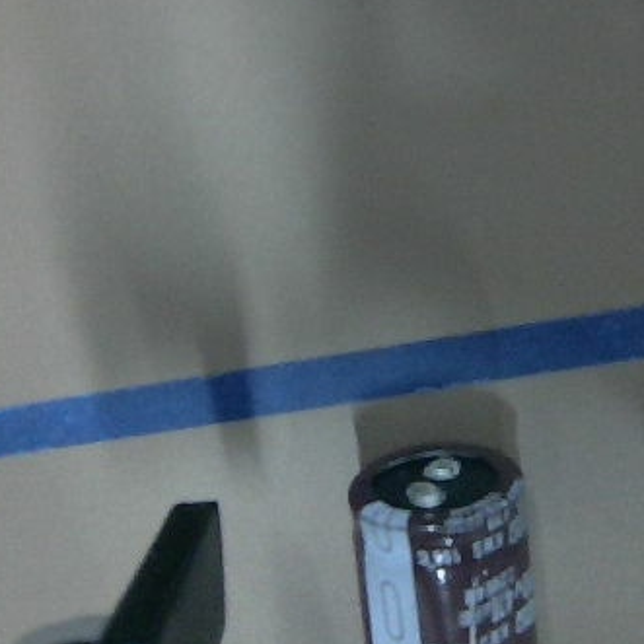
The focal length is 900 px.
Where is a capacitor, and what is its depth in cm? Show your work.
Pixel: (446, 592)
Opposite edges: (359, 563), (527, 548)
Span in pixels = √((527 - 359)² + (563 - 548)²) = 169 px
Real span ≈ 2.8 cm
Depth = focal length × real span / span in pixels = 900 × 2.8 / 169 = 14.9 cm
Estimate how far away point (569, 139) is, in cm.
15.9
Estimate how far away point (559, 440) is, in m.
0.168
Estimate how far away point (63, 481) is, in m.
0.179
